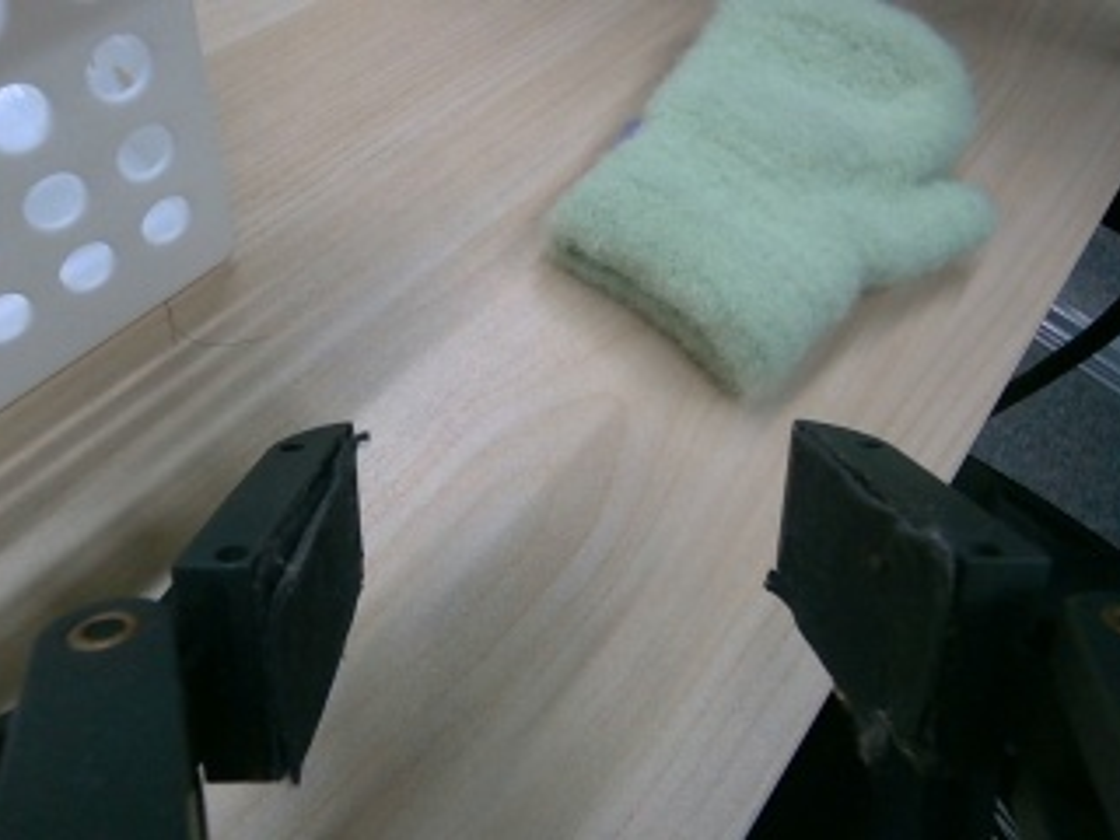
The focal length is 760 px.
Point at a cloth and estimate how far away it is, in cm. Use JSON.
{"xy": [775, 201], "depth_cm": 15.6}
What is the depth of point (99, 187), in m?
0.112
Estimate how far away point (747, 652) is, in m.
0.133
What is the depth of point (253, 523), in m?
0.073
